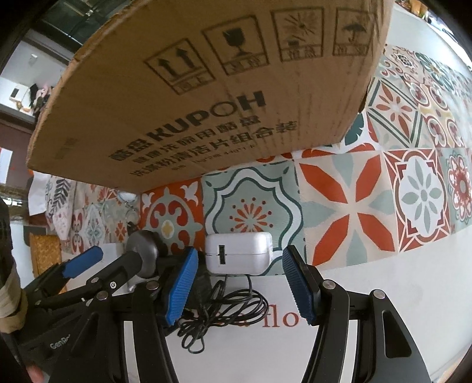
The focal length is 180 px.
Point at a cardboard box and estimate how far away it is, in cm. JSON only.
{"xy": [179, 89], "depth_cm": 5.9}
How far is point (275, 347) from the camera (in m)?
0.138
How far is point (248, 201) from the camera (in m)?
0.164
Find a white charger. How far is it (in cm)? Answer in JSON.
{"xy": [235, 253], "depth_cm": 11.6}
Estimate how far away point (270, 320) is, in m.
0.144
